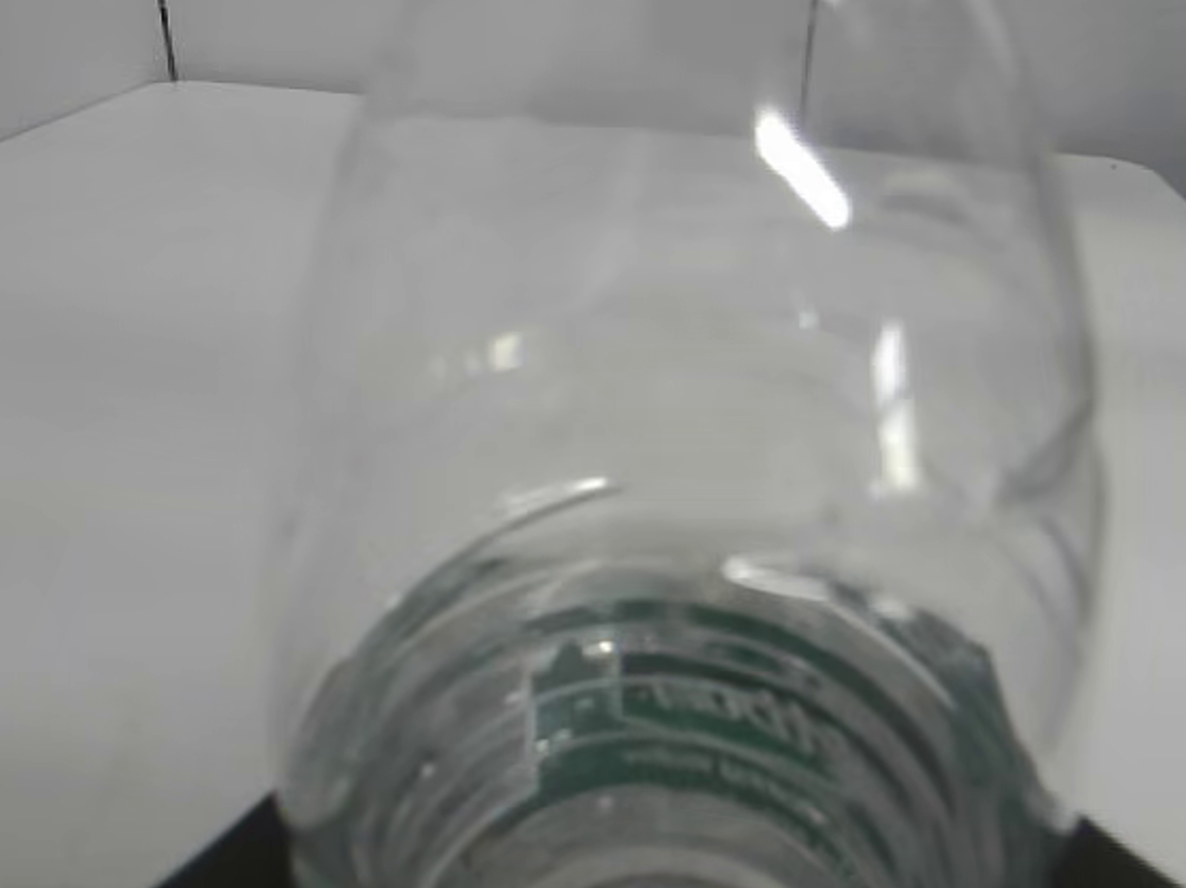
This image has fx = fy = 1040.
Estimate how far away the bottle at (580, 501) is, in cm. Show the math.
Real size ≈ 23.2 cm
Edge pixels: (283, 501), (1097, 501)
Apparent size = 1097 - 283 = 814 px
Distance from the camera = focal length × real size / apparent size = 1040 × 23.2 / 814 = 29.6 cm
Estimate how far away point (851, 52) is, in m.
0.630
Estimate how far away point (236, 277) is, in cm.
41.8
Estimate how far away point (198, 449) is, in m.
0.307
